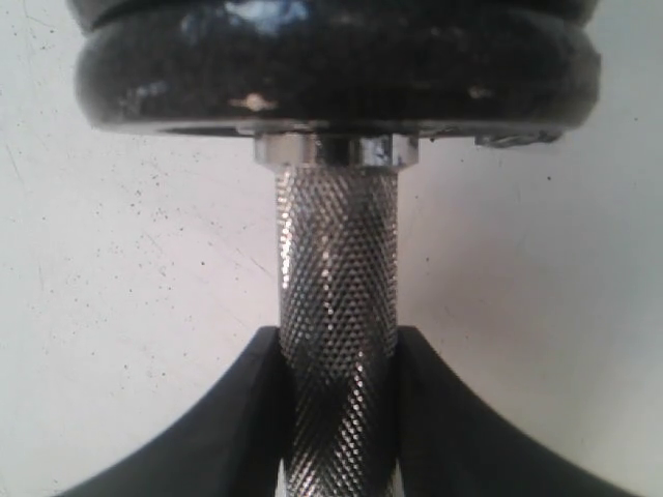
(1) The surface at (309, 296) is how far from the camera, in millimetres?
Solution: 92 millimetres
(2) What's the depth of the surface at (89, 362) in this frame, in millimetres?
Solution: 175 millimetres
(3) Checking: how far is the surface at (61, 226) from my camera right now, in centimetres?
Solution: 17.3 centimetres
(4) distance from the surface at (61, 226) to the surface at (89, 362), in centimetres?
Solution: 4.7 centimetres
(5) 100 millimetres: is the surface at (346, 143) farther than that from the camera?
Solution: no
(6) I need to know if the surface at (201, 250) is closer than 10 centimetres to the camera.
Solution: no
